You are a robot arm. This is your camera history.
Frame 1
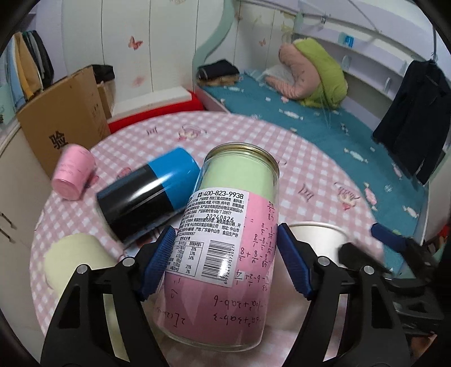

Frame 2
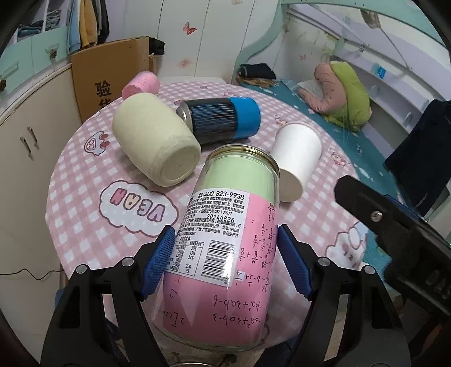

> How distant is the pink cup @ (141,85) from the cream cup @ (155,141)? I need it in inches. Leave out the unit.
8.7
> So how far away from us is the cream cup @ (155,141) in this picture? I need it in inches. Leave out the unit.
5.7
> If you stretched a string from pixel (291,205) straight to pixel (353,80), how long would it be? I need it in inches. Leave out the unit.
62.6
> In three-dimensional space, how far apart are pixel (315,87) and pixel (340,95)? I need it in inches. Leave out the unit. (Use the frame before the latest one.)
9.6
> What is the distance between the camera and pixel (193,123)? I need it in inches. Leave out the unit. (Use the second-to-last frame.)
13.0
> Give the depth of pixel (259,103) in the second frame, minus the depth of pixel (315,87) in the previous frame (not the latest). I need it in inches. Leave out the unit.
-25.5
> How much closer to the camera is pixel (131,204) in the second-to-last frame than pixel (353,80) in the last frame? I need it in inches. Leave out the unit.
34.3
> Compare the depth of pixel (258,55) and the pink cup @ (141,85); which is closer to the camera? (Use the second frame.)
pink cup @ (141,85)
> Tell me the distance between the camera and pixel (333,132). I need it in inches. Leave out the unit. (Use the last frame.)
42.7
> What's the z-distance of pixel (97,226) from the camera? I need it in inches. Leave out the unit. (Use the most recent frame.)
5.4
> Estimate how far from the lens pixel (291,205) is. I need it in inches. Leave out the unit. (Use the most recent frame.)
7.9
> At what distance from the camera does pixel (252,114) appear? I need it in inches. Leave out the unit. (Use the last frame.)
8.7
